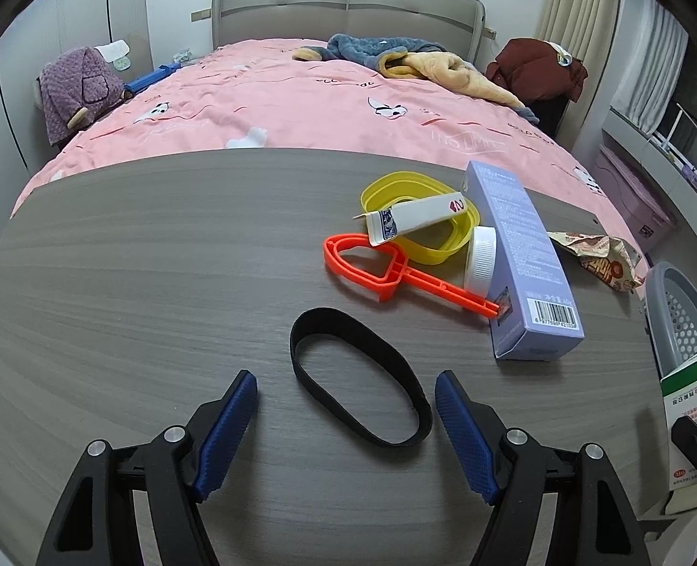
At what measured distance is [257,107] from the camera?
1.508 ft

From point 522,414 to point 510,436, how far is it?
2.66 inches

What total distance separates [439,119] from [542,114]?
1216 millimetres

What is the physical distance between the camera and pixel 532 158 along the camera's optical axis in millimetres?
432

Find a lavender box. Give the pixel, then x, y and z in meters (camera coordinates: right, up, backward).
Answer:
(520,253), at (0.093, 0.018, -0.140)

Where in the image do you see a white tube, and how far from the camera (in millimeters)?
[415, 213], 138 millimeters

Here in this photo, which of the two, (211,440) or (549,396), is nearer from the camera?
(211,440)

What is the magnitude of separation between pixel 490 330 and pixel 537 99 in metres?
1.564

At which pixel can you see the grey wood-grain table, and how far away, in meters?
(129,278), 0.147 meters

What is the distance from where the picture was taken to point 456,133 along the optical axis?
0.439 meters

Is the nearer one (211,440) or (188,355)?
(211,440)

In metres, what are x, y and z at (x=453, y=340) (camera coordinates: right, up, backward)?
(0.053, -0.028, -0.141)

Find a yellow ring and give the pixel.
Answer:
[382, 192]

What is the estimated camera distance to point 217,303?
5.61 inches

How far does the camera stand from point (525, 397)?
0.406 feet

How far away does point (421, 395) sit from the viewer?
0.118 meters

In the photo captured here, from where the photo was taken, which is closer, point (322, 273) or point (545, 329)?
point (545, 329)

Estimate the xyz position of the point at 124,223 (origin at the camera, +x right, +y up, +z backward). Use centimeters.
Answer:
(-17.3, 5.1, -17.6)

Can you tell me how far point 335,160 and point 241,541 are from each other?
0.259 m

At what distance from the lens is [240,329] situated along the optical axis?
135mm

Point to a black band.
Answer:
(357,377)

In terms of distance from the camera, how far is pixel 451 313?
0.151 meters
